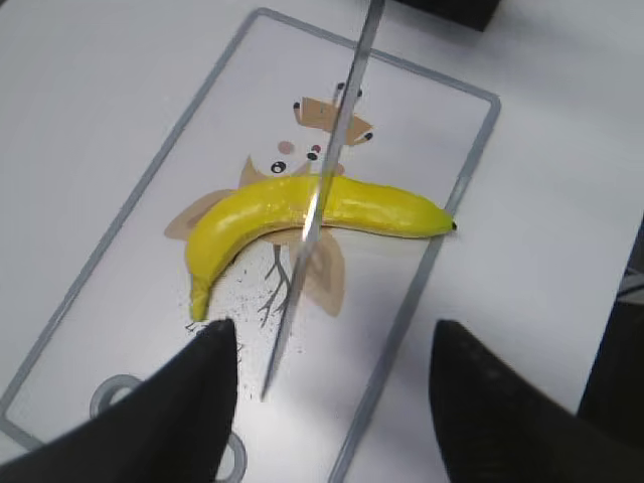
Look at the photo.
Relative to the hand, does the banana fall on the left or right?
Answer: Left.
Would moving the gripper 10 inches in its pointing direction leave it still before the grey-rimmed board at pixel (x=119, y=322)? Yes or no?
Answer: No.
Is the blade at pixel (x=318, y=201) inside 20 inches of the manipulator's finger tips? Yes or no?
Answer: Yes.
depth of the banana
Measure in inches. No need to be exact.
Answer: About 13 inches.
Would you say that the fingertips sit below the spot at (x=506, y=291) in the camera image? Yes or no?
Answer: Yes.
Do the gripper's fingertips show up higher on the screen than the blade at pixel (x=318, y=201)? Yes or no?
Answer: No.
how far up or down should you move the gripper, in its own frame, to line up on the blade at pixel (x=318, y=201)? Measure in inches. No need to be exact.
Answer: Down: 1 inch.
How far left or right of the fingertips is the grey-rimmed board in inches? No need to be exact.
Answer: Left: 6 inches.
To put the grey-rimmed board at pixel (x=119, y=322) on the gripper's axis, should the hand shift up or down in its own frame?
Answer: Down.
